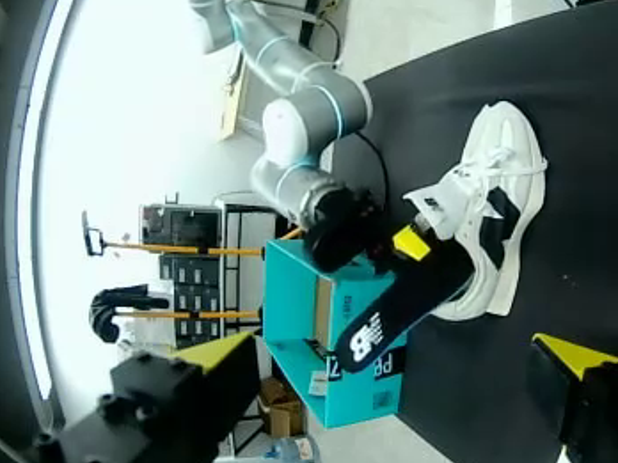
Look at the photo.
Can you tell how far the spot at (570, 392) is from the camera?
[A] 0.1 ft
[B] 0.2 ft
[B] 0.2 ft
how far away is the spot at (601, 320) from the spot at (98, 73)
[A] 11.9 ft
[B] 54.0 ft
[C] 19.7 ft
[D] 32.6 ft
[A] 11.9 ft
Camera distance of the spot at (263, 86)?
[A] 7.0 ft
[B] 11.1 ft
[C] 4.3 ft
[B] 11.1 ft
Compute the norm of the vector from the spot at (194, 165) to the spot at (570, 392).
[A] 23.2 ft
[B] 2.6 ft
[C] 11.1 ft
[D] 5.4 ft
[C] 11.1 ft
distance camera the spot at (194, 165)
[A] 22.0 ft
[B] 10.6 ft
[B] 10.6 ft
